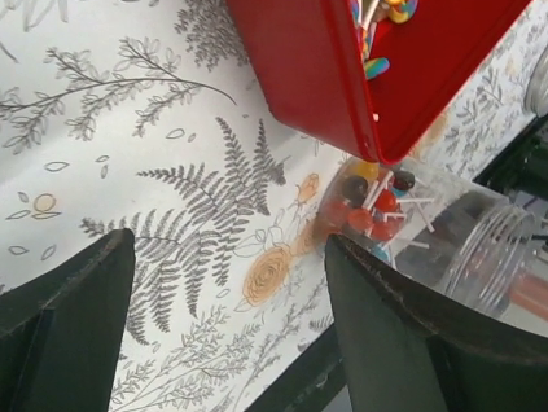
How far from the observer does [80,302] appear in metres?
0.099

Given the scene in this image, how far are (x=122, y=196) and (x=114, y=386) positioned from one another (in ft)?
0.347

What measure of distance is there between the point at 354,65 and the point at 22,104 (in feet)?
0.359

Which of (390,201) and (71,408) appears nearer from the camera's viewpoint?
(71,408)

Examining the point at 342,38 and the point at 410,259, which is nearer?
the point at 342,38

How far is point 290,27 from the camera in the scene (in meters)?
0.177

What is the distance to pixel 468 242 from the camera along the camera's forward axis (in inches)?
10.74

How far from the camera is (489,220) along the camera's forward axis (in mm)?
277

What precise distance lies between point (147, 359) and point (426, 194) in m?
0.185

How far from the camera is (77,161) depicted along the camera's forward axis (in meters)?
0.176

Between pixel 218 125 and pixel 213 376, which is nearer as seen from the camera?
pixel 218 125

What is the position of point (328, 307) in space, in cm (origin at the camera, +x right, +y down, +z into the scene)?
(4.1, 7.7, 39.3)

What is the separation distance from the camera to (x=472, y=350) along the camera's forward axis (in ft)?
0.223

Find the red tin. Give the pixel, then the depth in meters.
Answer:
(276,9), 0.175 meters

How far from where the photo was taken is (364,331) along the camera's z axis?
11.1 centimetres

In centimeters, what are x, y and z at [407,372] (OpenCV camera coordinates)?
(2.1, 2.7, 8.4)

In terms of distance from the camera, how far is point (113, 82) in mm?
172

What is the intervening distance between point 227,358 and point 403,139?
172 millimetres
